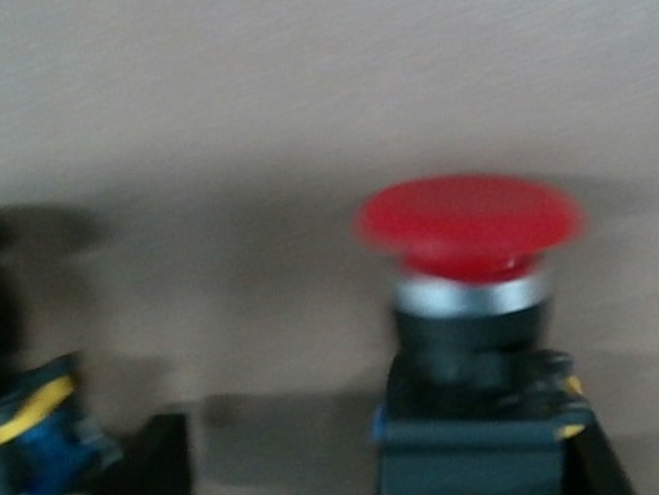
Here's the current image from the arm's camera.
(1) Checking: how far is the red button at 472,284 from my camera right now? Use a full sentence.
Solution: Along the camera's viewing axis, the red button at 472,284 is 11.9 cm out.
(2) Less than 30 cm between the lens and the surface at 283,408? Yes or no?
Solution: Yes.
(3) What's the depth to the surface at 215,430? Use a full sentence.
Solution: Relative to the camera, the surface at 215,430 sits at a depth of 16.5 cm.
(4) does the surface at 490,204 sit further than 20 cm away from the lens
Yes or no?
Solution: No.
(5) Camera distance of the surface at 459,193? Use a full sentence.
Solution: From where the picture was taken, the surface at 459,193 is about 13.2 cm away.
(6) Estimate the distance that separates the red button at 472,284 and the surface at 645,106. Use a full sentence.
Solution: The segment joining the red button at 472,284 and the surface at 645,106 has a length of 5.3 cm.
